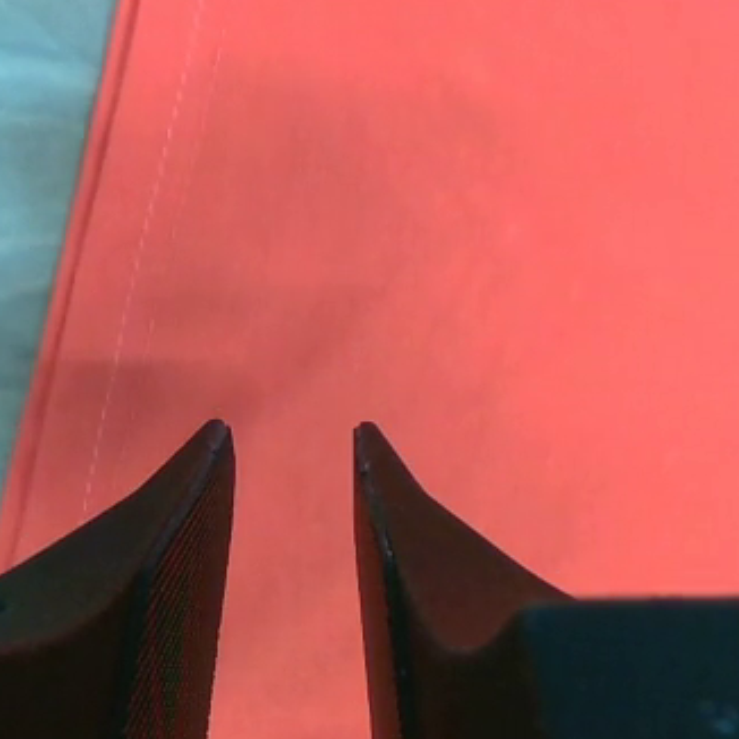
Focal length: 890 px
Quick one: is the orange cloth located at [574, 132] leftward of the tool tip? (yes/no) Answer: No
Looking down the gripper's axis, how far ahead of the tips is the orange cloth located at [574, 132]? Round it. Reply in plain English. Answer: Only counting the approach direction, the orange cloth located at [574, 132] is forward of the fingertip plane by 3 inches.
